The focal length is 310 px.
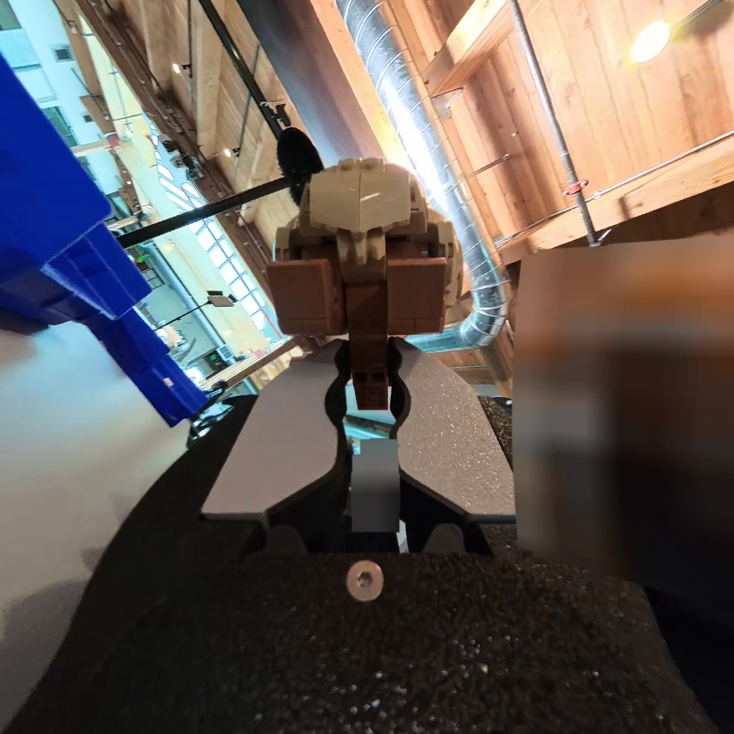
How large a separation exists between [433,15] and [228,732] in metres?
3.27

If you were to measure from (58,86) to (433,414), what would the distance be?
8.21 meters

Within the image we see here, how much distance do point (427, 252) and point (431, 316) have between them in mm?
23

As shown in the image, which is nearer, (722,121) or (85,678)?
(85,678)

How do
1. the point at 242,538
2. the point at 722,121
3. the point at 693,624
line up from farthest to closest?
the point at 722,121
the point at 693,624
the point at 242,538

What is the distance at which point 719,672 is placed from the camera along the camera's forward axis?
6.79 inches

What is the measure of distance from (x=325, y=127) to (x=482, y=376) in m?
2.75

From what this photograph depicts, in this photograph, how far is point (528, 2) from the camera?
167.6cm

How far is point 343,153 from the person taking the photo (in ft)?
7.49

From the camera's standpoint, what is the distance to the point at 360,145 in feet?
7.83

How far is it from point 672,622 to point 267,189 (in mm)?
1831

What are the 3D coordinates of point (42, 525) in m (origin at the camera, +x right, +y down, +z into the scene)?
(-0.137, 0.067, 0.133)

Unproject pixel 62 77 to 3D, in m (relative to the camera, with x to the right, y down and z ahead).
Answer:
(-4.782, -4.576, 4.972)

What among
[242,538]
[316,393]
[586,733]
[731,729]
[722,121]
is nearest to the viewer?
[586,733]

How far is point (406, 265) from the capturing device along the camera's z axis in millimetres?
102

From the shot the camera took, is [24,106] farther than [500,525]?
Yes

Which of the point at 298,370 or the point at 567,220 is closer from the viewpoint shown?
the point at 298,370

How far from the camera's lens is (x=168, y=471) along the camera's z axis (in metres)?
0.07

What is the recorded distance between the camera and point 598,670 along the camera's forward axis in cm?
4.0

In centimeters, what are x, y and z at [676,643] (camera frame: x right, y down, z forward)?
(18.7, 16.6, 18.6)

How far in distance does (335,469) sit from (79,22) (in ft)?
26.99

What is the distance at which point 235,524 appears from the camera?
61mm

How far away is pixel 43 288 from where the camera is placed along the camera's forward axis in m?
0.22
